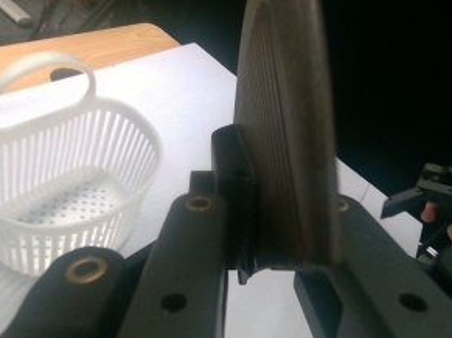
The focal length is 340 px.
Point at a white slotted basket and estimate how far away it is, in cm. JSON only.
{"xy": [56, 172], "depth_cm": 30.3}
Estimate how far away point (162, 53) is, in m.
0.541
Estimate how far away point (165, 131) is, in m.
0.429
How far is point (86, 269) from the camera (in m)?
0.064
